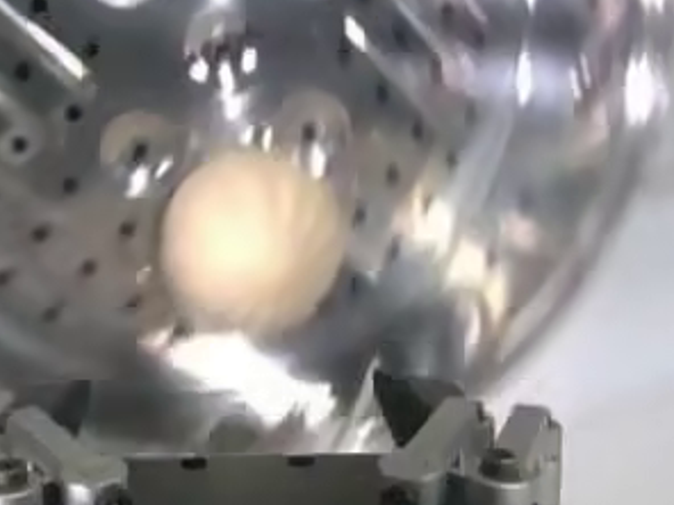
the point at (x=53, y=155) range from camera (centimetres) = 27.2
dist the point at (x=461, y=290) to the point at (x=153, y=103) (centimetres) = 14.4
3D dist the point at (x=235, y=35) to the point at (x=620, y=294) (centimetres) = 43.6
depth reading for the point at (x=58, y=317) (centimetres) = 28.0
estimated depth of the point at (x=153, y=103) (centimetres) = 28.5
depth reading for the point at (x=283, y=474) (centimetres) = 15.9
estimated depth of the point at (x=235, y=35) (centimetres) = 29.5
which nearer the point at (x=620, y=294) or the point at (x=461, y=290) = point at (x=461, y=290)
